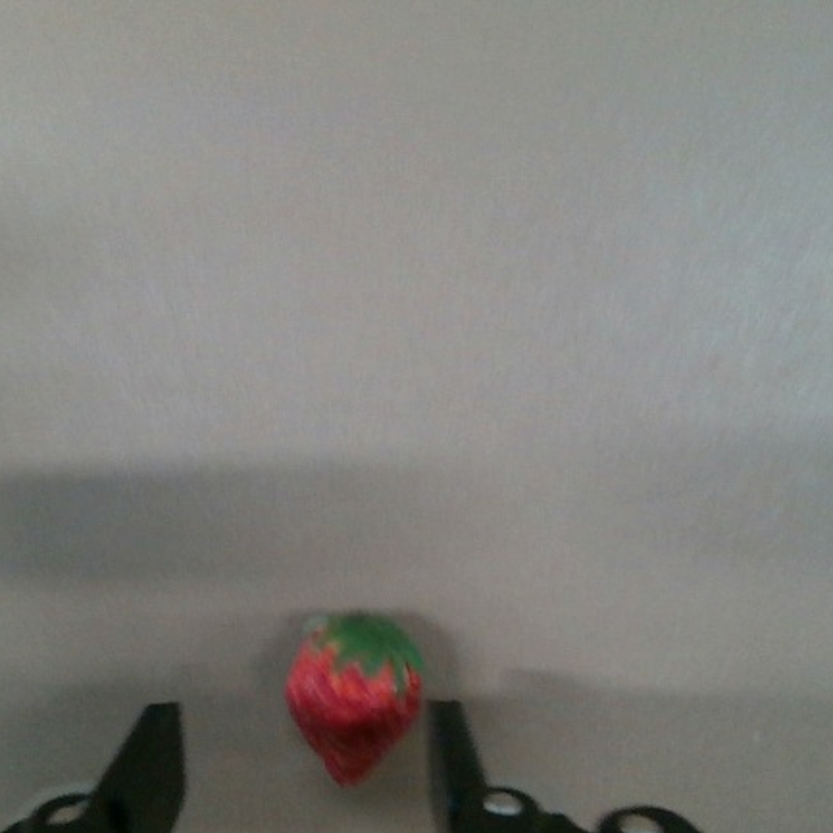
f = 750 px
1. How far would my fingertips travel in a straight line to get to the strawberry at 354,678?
I'd put it at 0.017 m.
